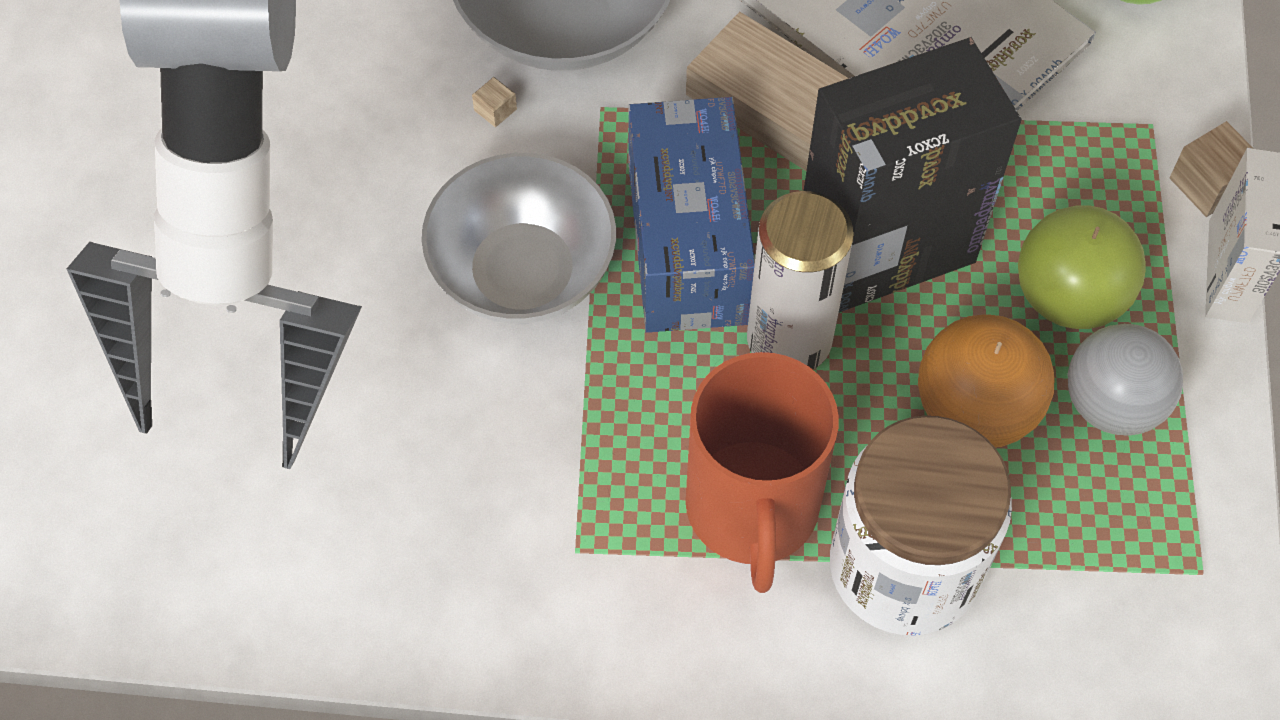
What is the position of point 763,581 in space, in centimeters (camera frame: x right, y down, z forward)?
(6.7, 12.1, 99.9)

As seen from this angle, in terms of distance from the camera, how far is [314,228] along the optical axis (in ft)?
3.888

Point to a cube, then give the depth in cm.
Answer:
[1209, 166], 116.5 cm

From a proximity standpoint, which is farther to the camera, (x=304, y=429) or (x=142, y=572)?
(x=142, y=572)

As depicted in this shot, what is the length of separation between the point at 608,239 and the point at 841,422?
18.2 cm

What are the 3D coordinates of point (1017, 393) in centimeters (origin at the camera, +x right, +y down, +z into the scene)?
(21.7, 1.9, 105.3)

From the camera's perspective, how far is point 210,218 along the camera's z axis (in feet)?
2.828

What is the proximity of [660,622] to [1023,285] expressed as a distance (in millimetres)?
305

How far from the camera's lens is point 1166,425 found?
1118 mm

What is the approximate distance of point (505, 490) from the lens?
1100 mm

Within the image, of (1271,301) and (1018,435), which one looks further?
(1271,301)

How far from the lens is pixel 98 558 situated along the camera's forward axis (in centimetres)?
107.9

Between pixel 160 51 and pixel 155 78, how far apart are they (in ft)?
1.481

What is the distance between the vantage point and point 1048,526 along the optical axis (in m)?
1.087

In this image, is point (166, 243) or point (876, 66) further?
point (876, 66)

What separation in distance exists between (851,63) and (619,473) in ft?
1.088

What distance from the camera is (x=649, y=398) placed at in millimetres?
1126

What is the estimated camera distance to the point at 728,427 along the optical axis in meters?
1.082
